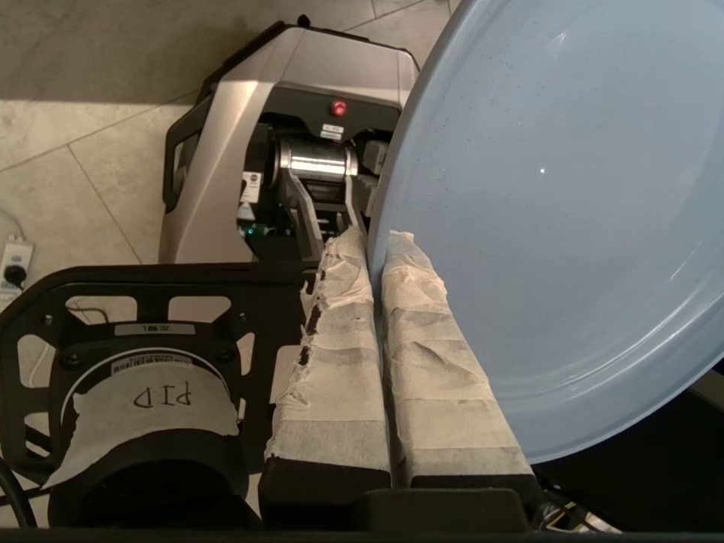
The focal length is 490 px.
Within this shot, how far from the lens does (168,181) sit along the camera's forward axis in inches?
35.52

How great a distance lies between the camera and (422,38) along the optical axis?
1.140 metres

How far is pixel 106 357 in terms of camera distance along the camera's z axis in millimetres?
237

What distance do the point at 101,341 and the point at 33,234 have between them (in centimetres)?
97.9

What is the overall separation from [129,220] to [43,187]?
0.593ft

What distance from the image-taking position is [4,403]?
0.877ft

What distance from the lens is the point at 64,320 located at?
0.249 m

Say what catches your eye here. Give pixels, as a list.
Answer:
- plate (587, 225)

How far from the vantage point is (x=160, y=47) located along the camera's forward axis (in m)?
0.951

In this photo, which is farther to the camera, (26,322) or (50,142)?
(50,142)

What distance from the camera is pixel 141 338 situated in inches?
9.71

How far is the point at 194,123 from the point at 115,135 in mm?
270

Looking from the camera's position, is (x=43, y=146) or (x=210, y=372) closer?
(x=210, y=372)

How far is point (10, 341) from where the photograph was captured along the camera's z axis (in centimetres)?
24.6

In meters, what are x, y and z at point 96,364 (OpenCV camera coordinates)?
(-0.131, 0.046, 0.233)

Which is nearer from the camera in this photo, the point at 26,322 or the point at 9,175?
the point at 26,322

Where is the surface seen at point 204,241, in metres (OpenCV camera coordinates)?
(-0.298, -0.056, 0.911)

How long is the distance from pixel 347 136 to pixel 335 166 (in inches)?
2.42
